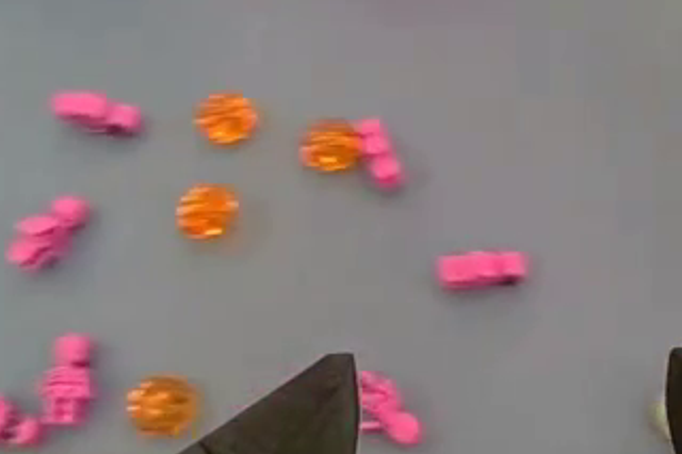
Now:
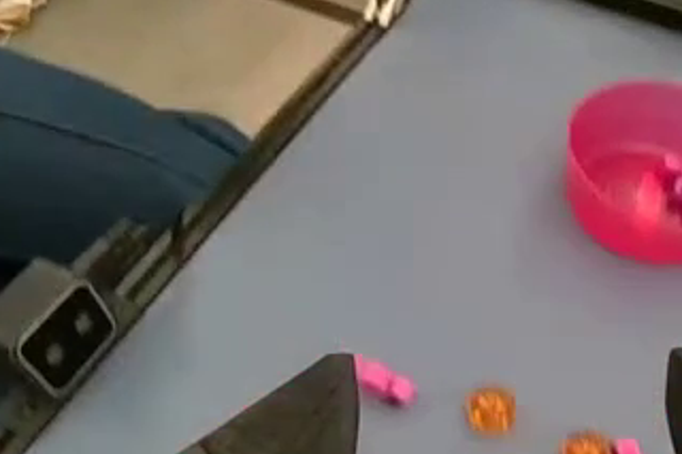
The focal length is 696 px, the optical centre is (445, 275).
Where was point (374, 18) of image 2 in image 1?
out of view
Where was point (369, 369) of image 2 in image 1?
[77, 101]
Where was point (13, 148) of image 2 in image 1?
out of view
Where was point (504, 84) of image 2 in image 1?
out of view
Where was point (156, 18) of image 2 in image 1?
out of view
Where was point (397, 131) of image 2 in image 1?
out of view
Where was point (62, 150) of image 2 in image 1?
out of view
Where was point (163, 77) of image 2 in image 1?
out of view
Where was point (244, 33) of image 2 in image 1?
out of view
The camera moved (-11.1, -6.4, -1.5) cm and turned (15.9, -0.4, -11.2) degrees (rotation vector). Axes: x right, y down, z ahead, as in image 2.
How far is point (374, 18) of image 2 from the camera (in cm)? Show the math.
In image 1: out of view, so can't triangulate
Depth ≈ 50.6 cm
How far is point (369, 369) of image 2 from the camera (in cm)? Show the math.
In image 1: (77, 101)
Lens distortion: small
Corrected for the turn = (77, 101) rotated by (-15.9, 0.4, 11.2) degrees = (119, 233)
Parallax in x = 119 − 369 = -250 px
Pixels from centre = 119 − 445 = -326 px
Depth = (focal length × move right − pixels from centre × move ahead) / parallax = (696 × (-11.1) − (-326) × (-1.5)) / (-250) = (-7725.6 − 489) / (-250) = -8214.6 / (-250) = 32.9 cm
